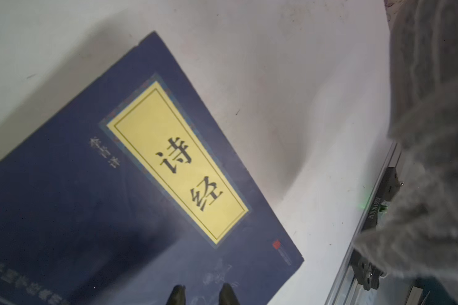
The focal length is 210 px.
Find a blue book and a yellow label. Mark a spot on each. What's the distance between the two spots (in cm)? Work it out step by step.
Blue book: at (124, 207), depth ~ 10.7 cm
Yellow label: at (150, 127), depth ~ 10.3 cm
Offset in the image plane ~ 4.0 cm
Depth offset = 10.7 - 10.3 = 0.4 cm
Distance = sqrt(offset in the image plane**2 + depth offset**2) = sqrt(4.0**2 + 0.4**2) = 4.0 cm
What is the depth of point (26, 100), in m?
0.095
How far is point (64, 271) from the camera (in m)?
0.101
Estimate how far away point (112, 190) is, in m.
0.102
